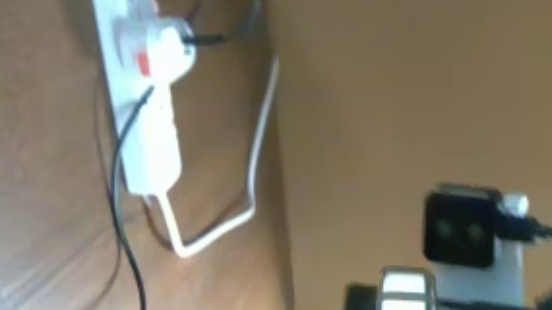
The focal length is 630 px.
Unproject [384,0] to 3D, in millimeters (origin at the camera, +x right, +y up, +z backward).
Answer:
(150, 212, -857)

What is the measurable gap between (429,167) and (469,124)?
90 millimetres

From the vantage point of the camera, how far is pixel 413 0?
0.843 m

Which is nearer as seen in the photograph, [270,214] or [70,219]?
[70,219]

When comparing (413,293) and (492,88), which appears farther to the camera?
(492,88)

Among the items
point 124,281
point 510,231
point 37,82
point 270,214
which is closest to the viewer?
point 510,231

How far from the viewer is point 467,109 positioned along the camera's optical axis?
86.4 cm

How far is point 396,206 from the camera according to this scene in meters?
0.951

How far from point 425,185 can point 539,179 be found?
6.65 inches

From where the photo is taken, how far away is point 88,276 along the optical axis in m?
0.530

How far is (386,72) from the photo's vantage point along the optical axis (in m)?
0.889

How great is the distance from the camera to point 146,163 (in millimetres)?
567

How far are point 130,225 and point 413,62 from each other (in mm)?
467

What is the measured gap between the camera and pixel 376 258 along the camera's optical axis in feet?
3.261

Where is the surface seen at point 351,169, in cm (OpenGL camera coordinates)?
(11.7, -2.2, -95.8)

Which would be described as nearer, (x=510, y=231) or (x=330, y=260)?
(x=510, y=231)

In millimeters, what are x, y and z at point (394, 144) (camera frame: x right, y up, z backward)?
(176, 16, -921)

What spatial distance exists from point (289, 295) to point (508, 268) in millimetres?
741

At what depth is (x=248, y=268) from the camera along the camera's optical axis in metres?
0.872

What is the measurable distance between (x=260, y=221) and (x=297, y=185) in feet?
0.380

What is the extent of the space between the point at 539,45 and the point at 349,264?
452 mm

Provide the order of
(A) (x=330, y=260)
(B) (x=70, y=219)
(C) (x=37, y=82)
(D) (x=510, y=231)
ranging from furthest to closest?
(A) (x=330, y=260), (B) (x=70, y=219), (C) (x=37, y=82), (D) (x=510, y=231)

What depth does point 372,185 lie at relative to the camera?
3.132 ft
